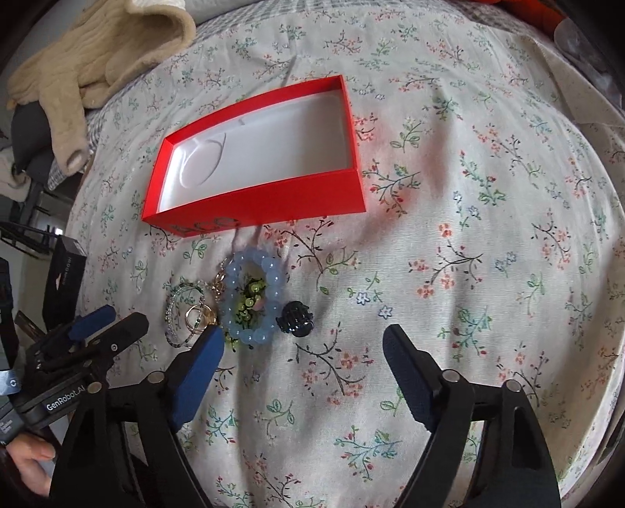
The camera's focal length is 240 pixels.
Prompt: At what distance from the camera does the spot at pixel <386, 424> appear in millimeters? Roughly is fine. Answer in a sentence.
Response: That's 129 millimetres.

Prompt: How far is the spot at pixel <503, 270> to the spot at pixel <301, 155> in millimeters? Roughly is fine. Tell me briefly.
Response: 169 millimetres or so.

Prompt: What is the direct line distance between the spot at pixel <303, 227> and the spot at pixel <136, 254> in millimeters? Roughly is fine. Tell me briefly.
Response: Roughly 205 millimetres.

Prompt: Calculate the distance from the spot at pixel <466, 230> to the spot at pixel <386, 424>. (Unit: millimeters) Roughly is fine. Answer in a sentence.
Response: I get 148 millimetres.

